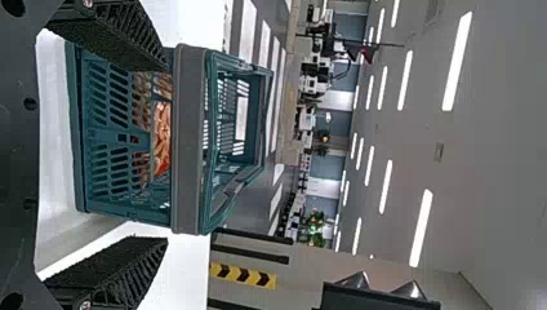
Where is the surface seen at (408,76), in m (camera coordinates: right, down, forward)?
(2.859, -1.633, 5.910)

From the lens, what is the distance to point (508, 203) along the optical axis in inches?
95.22

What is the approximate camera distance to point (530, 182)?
220.3 cm

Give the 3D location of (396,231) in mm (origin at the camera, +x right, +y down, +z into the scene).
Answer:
(2314, 1471, 5240)

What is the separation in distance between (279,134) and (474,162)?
434.0 cm

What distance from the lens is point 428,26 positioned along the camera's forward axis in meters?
5.068

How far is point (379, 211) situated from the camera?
21.719 ft

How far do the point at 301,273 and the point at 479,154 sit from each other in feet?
7.393

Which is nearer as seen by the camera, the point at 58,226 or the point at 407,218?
the point at 58,226

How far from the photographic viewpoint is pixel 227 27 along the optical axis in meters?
2.649

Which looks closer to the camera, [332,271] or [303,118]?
[332,271]

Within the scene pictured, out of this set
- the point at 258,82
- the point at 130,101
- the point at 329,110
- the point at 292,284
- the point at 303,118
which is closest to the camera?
the point at 130,101

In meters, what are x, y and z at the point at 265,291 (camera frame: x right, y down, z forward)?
(-0.078, 1.252, 2.535)

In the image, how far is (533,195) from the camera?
7.103 feet

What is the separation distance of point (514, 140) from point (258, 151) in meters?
2.871

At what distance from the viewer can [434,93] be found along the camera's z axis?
173.13 inches

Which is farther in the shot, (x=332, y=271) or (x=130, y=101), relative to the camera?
(x=332, y=271)

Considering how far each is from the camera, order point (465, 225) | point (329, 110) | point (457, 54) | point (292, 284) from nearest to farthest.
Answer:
point (292, 284) < point (465, 225) < point (457, 54) < point (329, 110)

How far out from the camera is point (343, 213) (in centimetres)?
1079.5

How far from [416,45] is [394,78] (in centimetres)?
143.1

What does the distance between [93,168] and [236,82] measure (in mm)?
314

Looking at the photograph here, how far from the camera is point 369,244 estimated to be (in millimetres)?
7122

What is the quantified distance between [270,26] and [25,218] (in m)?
4.720
